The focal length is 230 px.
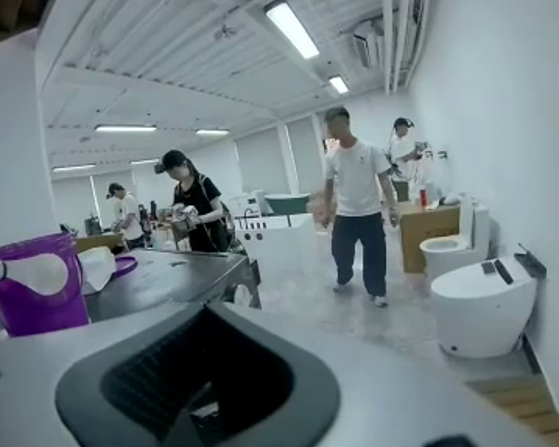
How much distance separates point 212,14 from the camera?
5.267ft

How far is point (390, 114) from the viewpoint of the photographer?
14.749 feet

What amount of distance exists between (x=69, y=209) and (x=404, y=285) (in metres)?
5.068

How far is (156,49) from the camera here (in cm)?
183.3

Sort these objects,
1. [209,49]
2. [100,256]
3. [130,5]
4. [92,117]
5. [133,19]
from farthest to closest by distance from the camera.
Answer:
[92,117] → [209,49] → [133,19] → [130,5] → [100,256]

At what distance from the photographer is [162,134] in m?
3.792

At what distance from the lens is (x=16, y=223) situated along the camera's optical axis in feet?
2.928

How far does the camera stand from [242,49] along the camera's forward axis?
2.400 m

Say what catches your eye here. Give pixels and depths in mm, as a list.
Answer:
- bucket (24,313): 197 mm
- spoon (47,271): 179 mm

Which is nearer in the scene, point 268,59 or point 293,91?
point 268,59

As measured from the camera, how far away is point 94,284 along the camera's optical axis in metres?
0.440

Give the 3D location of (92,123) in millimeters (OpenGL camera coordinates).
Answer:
(-2963, 1584, -2768)

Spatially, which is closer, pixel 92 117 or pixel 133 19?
pixel 133 19

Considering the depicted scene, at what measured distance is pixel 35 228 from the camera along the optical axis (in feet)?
3.321

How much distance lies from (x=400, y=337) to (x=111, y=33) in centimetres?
347.6

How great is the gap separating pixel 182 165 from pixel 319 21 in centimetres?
209.4

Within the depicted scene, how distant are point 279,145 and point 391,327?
4026 mm

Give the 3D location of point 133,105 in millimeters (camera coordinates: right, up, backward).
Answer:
(-2204, 1834, -2852)
